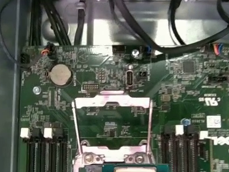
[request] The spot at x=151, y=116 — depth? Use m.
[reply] 0.212 meters
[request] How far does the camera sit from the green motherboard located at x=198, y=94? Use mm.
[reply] 218 millimeters
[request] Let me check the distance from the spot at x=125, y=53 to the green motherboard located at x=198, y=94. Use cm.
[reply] 8.0 centimeters
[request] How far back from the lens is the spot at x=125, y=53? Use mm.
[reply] 227 millimeters
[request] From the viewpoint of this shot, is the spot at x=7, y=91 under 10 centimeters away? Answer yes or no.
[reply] No
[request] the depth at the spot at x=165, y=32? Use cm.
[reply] 24.3 centimeters
